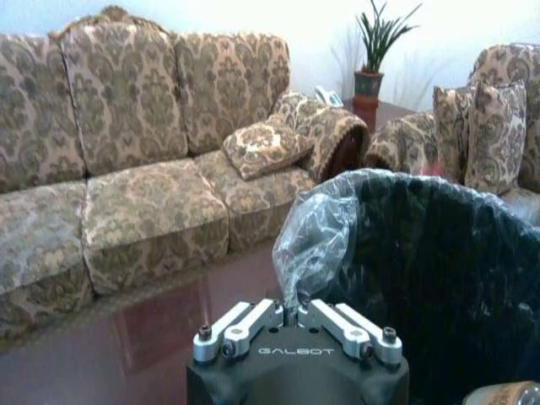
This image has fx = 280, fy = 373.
> Point to the liner.
(316, 236)
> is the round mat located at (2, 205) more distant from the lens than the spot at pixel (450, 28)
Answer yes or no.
can't see any round mat
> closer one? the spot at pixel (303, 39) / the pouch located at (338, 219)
not visible
